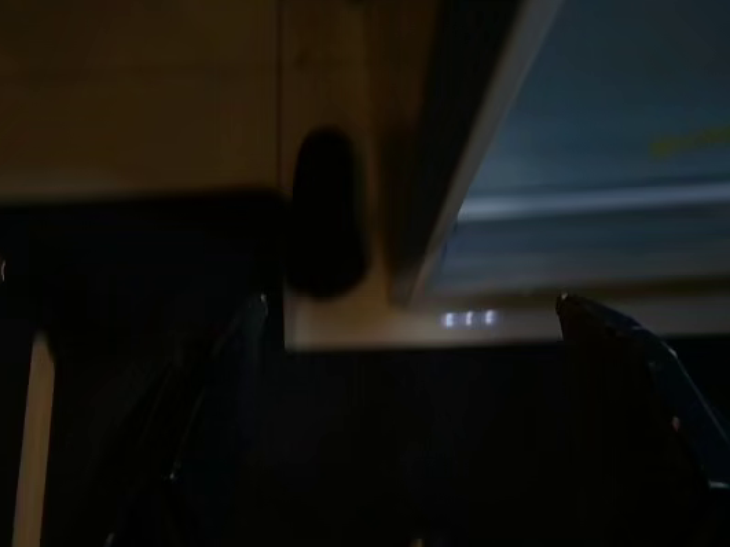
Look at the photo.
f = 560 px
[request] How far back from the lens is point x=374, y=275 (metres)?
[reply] Somewhere near 0.667m.
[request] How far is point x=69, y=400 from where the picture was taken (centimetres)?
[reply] That's 65.3cm.
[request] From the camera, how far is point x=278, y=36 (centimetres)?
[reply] Looks like 74.6cm.
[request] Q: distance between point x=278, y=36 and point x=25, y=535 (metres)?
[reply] I get 0.666m.
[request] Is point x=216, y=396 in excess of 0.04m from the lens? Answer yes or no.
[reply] yes
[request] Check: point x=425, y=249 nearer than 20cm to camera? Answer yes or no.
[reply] no
